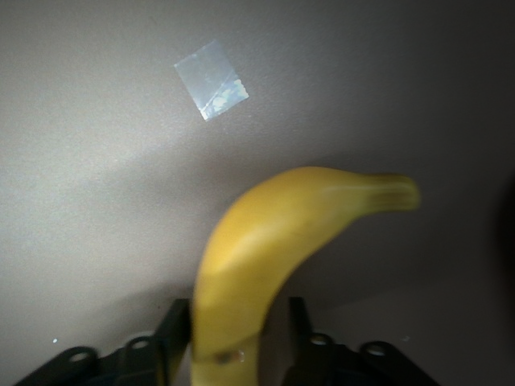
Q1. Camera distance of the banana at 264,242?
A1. 0.126 m

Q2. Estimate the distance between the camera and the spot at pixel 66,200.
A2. 0.155 m

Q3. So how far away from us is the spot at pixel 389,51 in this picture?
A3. 0.144 m

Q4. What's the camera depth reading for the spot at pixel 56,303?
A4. 0.165 m

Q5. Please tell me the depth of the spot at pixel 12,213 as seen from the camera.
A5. 0.156 m

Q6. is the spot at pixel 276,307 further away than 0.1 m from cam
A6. Yes

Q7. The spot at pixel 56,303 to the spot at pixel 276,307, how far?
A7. 0.118 m

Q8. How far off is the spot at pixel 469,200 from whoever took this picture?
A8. 0.158 m

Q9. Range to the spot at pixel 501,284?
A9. 0.167 m

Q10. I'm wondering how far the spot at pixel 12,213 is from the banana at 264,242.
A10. 0.131 m

